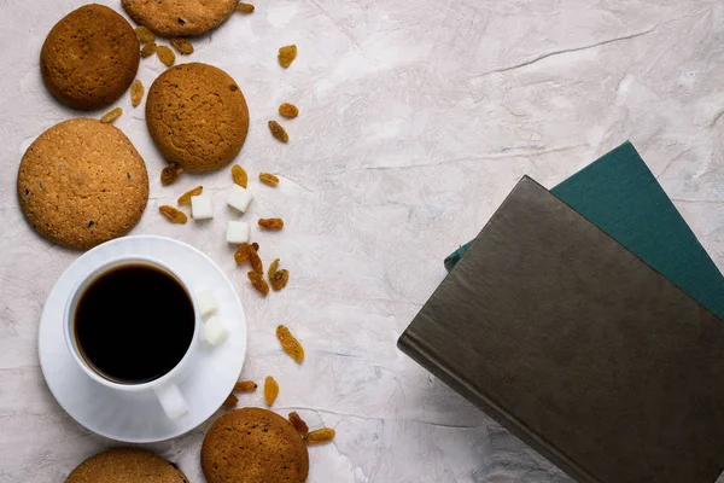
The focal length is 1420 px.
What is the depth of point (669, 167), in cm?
106.6
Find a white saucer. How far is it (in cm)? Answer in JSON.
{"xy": [144, 405], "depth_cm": 97.4}
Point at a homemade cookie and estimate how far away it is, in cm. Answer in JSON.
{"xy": [82, 184], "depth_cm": 100.5}
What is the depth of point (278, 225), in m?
1.032
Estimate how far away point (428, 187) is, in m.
1.051
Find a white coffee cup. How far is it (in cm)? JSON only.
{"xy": [155, 385], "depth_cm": 91.7}
